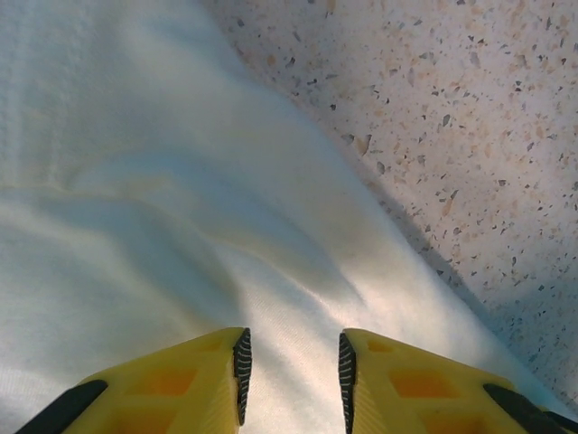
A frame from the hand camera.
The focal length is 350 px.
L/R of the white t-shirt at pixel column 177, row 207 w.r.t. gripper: left
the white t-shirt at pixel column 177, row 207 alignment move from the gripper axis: 29 mm left and 35 mm up
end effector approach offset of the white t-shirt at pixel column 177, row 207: 12 mm
